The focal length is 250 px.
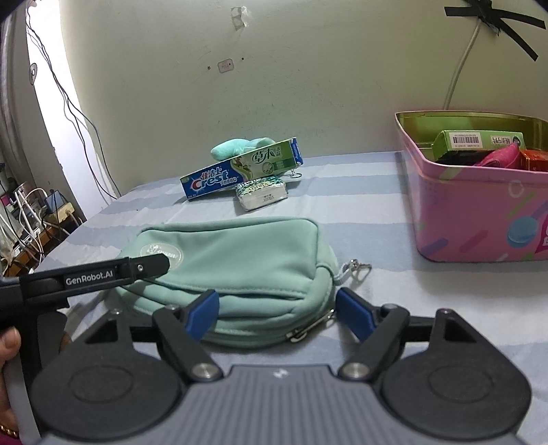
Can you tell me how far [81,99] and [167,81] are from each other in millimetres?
400

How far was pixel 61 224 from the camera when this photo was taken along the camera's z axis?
522 mm

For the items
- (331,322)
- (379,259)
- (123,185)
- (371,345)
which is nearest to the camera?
(371,345)

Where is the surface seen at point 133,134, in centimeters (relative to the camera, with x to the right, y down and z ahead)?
(-38.3, -26.9, 54.4)

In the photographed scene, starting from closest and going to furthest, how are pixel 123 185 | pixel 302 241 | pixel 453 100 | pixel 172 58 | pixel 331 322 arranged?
pixel 331 322 → pixel 302 241 → pixel 453 100 → pixel 172 58 → pixel 123 185

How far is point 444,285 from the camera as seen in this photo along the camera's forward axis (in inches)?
5.13

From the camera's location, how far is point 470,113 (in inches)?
11.21

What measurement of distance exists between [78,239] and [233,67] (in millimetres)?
444

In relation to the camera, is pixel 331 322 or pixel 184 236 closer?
pixel 331 322

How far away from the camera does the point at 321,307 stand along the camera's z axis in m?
0.122

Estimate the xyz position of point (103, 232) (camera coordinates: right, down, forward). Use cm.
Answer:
(-31.0, -1.1, 37.0)

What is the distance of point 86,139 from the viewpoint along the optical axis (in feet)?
1.866

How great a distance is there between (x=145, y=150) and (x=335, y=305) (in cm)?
63.1

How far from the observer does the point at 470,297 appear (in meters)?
0.116

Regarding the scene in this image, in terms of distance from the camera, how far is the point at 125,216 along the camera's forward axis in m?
0.406

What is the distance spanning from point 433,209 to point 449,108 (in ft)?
1.034

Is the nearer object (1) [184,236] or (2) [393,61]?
(1) [184,236]

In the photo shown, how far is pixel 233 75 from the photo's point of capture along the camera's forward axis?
39.3 centimetres

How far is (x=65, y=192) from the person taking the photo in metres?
0.549

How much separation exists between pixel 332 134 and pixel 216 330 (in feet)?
1.241

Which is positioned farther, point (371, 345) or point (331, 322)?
point (331, 322)

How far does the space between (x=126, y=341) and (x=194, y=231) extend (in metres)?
0.126

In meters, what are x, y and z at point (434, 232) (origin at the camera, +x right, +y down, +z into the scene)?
(0.088, -0.004, 0.131)
